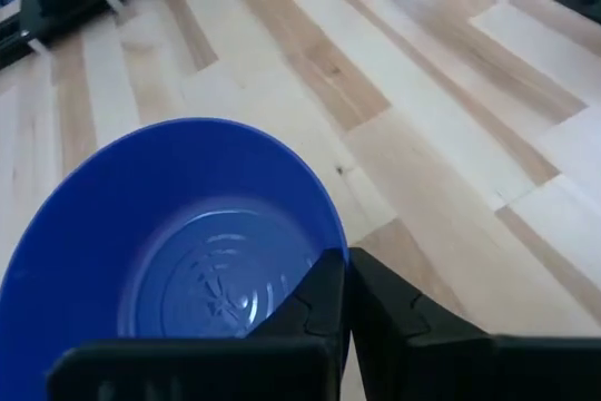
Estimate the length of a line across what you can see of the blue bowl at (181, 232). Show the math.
Physical size ≈ 11.8 cm
Edge pixels: (0, 293), (324, 191)
Size in pixels = √((324 - 0)² + (293 - 191)²) = 340 px
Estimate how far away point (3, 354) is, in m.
0.119
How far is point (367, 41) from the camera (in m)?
0.290
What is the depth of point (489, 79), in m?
0.239
